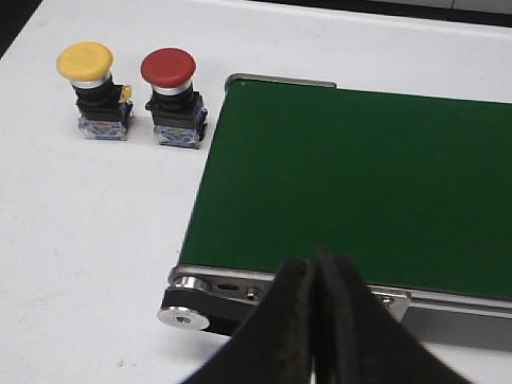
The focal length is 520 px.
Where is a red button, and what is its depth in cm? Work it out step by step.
Position in the image: (169, 68)
Edge pixels: (141, 67), (195, 67)
Span in the image = 195 - 141 = 54 px
Actual span ~ 3.7 cm
Distance from the camera = focal length * actual span / span in the image = 520 * 3.7 / 54 = 35.6 cm
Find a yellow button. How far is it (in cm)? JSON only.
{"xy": [84, 60], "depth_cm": 37.2}
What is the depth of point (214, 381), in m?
0.066
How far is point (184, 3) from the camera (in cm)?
53.8
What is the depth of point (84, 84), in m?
0.374
